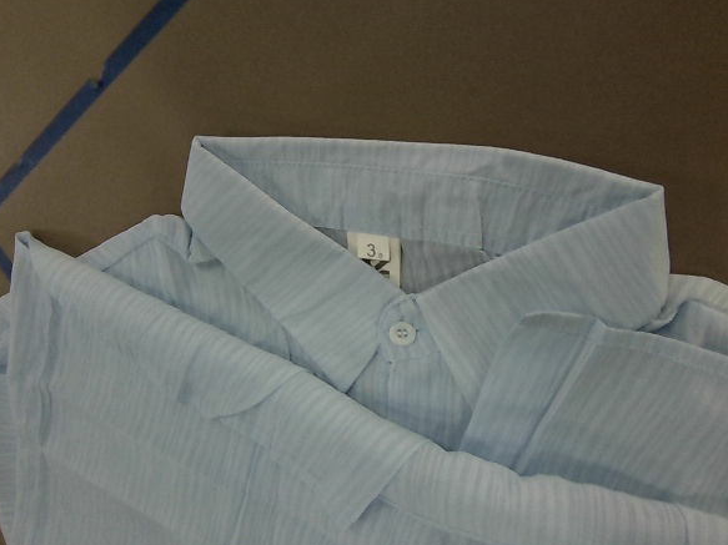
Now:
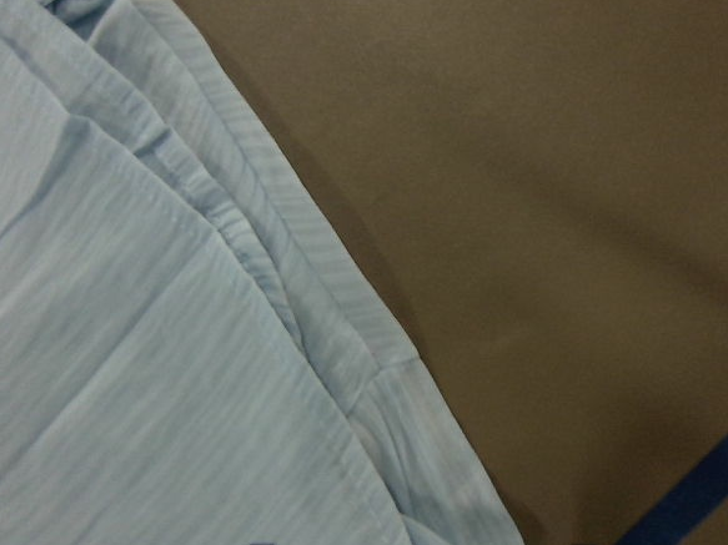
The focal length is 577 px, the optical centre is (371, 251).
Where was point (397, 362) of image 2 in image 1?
out of view
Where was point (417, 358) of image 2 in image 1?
out of view
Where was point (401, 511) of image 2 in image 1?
out of view
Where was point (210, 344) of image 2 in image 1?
out of view
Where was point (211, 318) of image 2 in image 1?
out of view
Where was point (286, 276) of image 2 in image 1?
out of view
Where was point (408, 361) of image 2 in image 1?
out of view
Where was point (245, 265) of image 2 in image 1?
out of view
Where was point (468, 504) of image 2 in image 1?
out of view
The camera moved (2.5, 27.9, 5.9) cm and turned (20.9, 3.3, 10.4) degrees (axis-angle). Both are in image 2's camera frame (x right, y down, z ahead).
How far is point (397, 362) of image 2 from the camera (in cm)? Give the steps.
Same point in image 1: out of view, so can't triangulate
Estimated depth ≈ 16.1 cm
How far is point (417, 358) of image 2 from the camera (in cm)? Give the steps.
Same point in image 1: out of view, so can't triangulate
Estimated depth ≈ 16.0 cm
